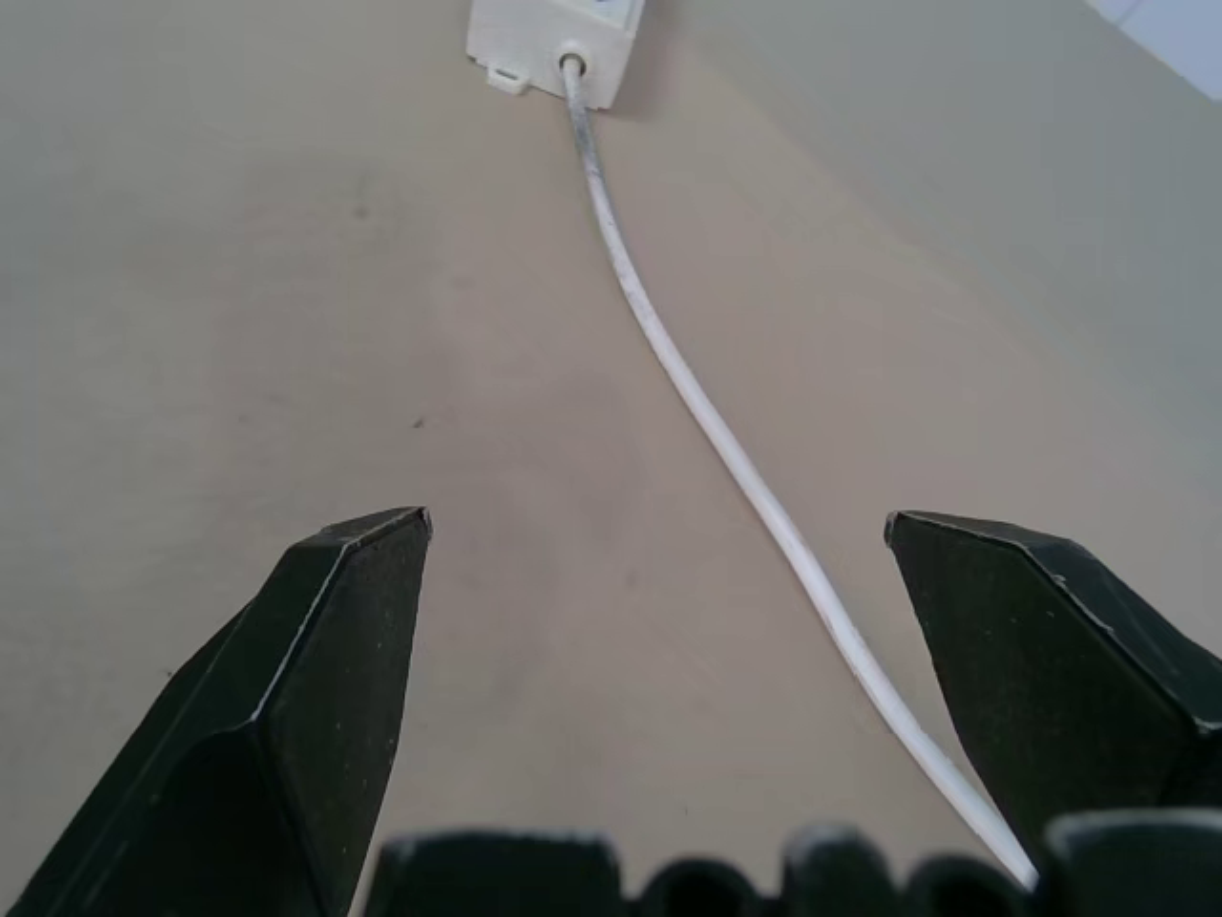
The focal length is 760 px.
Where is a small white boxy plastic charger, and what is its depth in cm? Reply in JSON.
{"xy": [520, 39], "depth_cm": 26.1}
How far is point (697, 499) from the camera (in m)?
0.22
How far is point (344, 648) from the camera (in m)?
0.07
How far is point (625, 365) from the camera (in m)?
0.24
